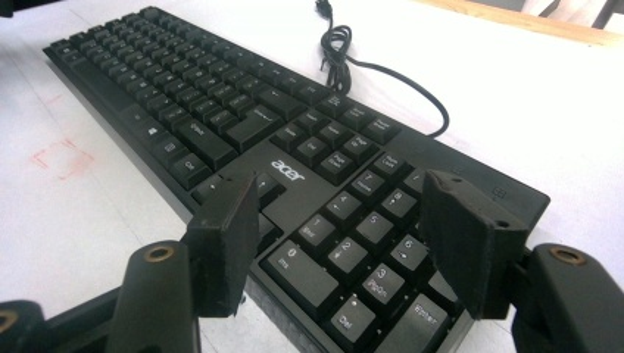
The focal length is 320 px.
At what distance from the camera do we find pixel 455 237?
8.1 centimetres

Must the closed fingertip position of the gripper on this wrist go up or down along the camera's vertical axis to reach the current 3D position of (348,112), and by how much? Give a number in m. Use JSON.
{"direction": "up", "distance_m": 0.047}

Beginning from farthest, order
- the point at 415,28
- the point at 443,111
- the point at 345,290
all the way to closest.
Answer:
the point at 415,28 → the point at 443,111 → the point at 345,290

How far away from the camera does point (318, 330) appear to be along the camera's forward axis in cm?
12.4

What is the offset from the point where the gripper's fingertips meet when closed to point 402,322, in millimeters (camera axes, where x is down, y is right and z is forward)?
(49, 26, 8)

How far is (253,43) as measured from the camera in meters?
0.331

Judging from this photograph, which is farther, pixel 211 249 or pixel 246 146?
pixel 246 146

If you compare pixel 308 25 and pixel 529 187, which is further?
pixel 308 25

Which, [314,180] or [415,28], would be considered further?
[415,28]

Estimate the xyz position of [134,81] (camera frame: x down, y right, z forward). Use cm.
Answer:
(-7.5, -14.1, 25.3)

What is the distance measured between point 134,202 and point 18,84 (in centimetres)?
22.8

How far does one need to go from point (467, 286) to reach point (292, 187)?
0.109m

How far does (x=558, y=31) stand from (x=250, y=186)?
0.380m

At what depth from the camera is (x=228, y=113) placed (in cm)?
21.3

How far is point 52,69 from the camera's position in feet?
1.046

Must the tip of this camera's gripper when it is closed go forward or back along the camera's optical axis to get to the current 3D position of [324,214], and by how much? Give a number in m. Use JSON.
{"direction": "forward", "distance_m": 0.047}

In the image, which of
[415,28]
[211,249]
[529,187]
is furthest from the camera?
[415,28]

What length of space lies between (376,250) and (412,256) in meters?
0.016

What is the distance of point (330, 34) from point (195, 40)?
0.130 meters

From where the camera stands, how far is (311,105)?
0.219 m

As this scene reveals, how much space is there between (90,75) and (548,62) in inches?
15.63

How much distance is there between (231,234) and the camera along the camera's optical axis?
2.94 inches

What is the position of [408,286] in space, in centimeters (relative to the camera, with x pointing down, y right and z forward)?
(4.5, 4.0, 13.1)

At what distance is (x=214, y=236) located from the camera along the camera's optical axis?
0.070 meters

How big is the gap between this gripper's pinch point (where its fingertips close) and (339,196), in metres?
0.050

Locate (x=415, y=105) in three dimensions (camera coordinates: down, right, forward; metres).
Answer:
(-0.054, 0.080, 0.244)

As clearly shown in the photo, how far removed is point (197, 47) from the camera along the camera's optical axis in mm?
286
